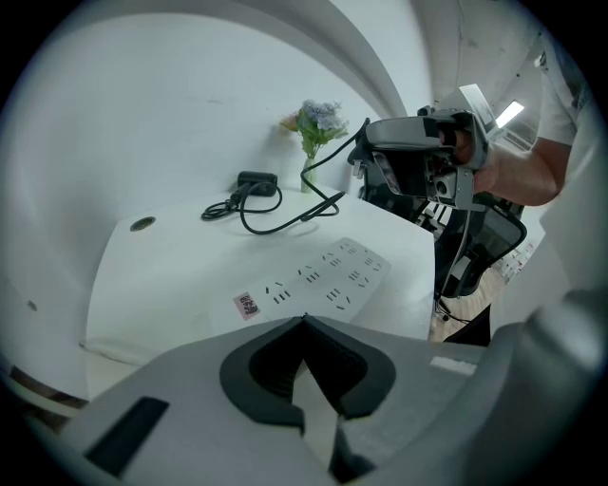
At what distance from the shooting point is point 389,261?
0.26 meters

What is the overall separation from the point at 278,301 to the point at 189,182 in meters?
0.46

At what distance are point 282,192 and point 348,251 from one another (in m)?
0.40

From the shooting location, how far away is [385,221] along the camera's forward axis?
43.1 cm

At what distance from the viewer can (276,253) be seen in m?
0.23

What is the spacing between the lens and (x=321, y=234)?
0.984ft

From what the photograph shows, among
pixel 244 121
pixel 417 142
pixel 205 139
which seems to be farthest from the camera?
pixel 244 121

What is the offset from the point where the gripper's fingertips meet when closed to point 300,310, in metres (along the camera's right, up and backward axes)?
(-0.011, -0.009, -0.013)

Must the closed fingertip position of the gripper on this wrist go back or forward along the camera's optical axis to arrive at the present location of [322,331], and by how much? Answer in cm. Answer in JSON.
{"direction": "back", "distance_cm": 3.0}

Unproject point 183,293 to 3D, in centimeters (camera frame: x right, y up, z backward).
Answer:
(-15.0, -6.4, -14.2)

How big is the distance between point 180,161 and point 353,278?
51.2cm

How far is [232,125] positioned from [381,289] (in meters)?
0.58

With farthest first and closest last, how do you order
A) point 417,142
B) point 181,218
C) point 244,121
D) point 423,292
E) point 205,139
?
point 244,121, point 205,139, point 181,218, point 423,292, point 417,142

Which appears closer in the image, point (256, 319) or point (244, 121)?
point (256, 319)

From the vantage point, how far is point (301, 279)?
0.15 meters

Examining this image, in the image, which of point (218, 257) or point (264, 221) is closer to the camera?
point (218, 257)

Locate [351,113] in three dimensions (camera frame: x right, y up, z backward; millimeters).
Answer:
(292, 792, -679)

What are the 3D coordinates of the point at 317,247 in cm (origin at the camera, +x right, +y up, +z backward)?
(2.4, -0.9, -26.0)

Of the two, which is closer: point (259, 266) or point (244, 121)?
point (259, 266)

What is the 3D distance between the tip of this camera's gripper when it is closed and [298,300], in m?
0.03

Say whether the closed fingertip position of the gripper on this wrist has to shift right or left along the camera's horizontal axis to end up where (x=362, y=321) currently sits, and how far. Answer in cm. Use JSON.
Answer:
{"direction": "right", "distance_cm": 6.1}

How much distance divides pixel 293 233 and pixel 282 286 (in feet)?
0.51

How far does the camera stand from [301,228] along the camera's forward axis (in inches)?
12.26

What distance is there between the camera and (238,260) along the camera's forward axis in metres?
0.20

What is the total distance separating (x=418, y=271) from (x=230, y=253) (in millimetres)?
352

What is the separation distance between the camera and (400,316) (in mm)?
159

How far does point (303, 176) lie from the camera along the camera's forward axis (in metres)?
0.51
